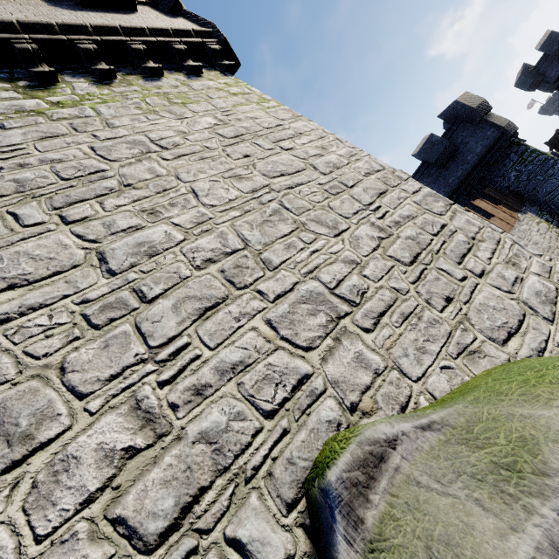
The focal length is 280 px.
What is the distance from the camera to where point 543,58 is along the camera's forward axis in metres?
24.7

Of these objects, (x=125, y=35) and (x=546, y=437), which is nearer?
(x=546, y=437)

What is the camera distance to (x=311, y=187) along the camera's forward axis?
14.1 ft

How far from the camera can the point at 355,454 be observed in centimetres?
172

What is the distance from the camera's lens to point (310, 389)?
2303 mm

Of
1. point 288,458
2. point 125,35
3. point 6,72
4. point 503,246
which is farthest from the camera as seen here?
point 125,35

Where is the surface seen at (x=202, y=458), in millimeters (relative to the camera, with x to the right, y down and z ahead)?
(-515, 1197, 1863)

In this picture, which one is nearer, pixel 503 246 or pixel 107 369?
pixel 107 369

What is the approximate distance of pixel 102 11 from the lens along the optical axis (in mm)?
6609

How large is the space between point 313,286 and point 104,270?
6.77 feet

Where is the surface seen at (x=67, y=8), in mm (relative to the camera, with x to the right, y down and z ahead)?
(-4730, -6057, 6242)

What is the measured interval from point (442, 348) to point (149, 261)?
121 inches

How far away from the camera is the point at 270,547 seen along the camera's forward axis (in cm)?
165

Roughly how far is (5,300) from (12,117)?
11.1 ft

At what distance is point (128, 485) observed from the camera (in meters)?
1.71

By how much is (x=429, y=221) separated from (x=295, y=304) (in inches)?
113

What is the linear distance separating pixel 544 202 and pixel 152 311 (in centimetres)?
2072

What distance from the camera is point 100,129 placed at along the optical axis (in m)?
4.21

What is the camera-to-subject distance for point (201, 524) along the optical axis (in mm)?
1659

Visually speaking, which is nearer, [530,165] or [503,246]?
[503,246]

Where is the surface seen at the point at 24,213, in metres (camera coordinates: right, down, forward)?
(-2.65, -0.68, 2.90)

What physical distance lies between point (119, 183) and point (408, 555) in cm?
423

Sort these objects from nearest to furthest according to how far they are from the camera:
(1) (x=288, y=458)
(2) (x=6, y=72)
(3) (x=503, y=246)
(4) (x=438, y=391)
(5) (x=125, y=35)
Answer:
(1) (x=288, y=458) → (4) (x=438, y=391) → (3) (x=503, y=246) → (2) (x=6, y=72) → (5) (x=125, y=35)
